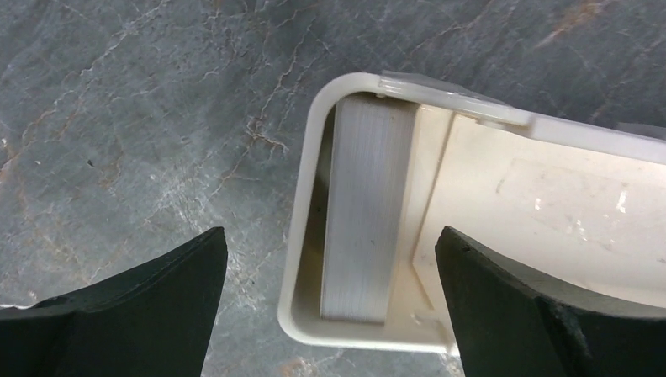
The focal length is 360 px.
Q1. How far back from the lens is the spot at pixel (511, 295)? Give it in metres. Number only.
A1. 0.086

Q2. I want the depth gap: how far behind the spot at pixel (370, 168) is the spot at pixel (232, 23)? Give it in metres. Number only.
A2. 0.031

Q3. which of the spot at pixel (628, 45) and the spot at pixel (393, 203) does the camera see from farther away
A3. spot at pixel (628, 45)

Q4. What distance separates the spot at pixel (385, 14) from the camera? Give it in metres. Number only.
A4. 0.157

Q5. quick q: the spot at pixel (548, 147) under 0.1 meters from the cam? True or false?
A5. false

